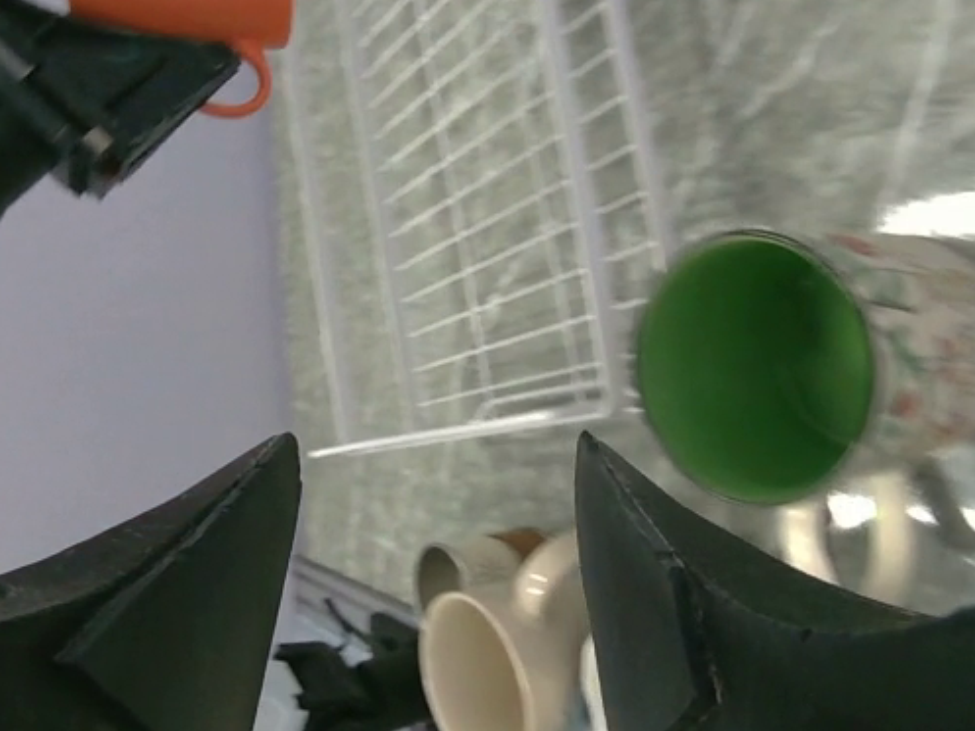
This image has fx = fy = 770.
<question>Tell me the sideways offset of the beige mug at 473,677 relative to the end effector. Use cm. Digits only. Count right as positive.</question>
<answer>1.2</answer>
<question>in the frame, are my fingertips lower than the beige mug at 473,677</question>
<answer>no</answer>
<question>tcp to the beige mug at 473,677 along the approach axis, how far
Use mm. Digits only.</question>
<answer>56</answer>
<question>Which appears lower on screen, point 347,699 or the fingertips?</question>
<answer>point 347,699</answer>
